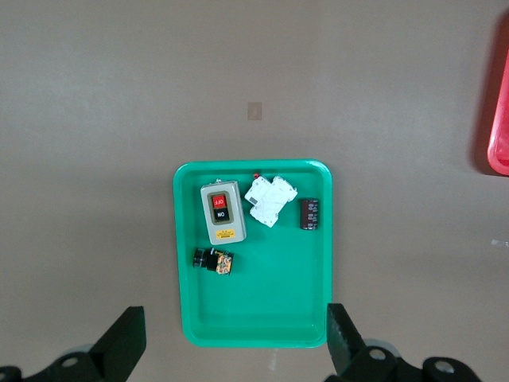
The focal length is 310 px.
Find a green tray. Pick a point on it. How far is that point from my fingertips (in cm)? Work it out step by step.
Where the fingertips would meet: at (237, 311), depth ≈ 16.4 cm
Green tray: at (269, 304), depth ≈ 55.9 cm
Forward = object depth - fingertip depth = 55.9 - 16.4 = 39.5 cm
Right of the fingertips ≈ 3.2 cm
Down from the fingertips ≈ 13.7 cm
Distance = √(forward² + right² + down²) = √(39.5² + 3.2² + 13.7²) = 41.9 cm
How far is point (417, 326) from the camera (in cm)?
54.7
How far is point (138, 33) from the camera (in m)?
0.500
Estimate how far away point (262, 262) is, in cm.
54.8
